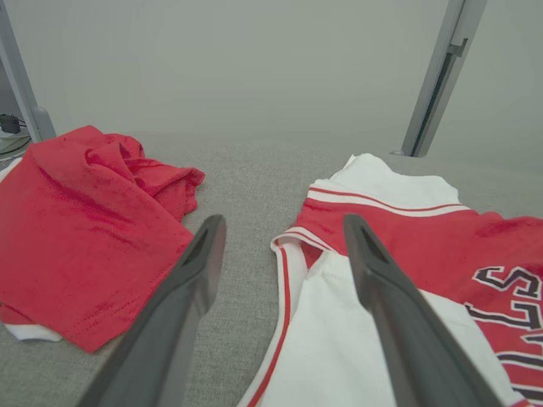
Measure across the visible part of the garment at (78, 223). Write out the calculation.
True size ≈ 19.1 cm
Edges: (5, 325), (138, 142)
Apparent size = sqrt((138 - 5)^2 + (325 - 142)^2) = 226 px
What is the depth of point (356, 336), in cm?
18.0
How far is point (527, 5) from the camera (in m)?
0.549
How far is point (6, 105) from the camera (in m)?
1.422
